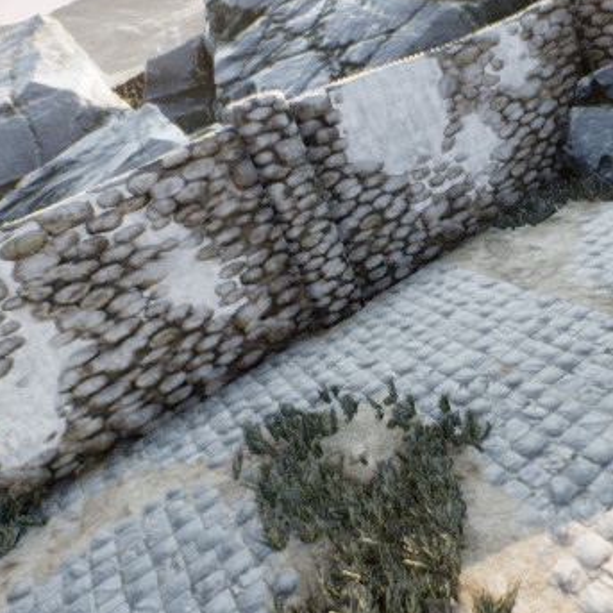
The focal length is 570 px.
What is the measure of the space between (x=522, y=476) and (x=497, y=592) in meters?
0.99

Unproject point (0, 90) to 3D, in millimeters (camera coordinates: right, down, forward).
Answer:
(-8051, -5871, 16013)

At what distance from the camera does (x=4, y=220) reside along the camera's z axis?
12145 millimetres

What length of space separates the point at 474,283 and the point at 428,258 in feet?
3.90

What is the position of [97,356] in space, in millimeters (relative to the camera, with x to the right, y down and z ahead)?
(-2369, 530, 7176)

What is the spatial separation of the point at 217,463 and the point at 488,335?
330 centimetres

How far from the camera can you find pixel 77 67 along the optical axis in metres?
16.6

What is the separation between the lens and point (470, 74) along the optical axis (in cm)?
816

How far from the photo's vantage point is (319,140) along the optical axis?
24.6 ft

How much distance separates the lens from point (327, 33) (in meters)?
11.7

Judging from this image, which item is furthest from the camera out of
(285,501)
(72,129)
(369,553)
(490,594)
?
(72,129)

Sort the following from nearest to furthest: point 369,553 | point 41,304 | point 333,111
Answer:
point 369,553 → point 41,304 → point 333,111

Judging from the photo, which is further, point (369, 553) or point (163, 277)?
point (163, 277)

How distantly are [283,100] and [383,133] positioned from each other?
5.21ft

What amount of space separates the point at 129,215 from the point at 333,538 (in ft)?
14.0

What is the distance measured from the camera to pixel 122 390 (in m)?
7.39

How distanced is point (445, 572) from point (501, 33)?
763 cm

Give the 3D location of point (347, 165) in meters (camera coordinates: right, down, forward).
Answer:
(0.59, -1.97, 7.75)

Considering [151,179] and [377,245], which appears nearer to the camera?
[151,179]

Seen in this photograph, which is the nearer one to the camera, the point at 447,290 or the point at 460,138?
the point at 447,290

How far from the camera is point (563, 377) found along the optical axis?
17.6 ft

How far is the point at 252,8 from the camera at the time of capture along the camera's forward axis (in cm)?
1417

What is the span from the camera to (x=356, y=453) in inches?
226
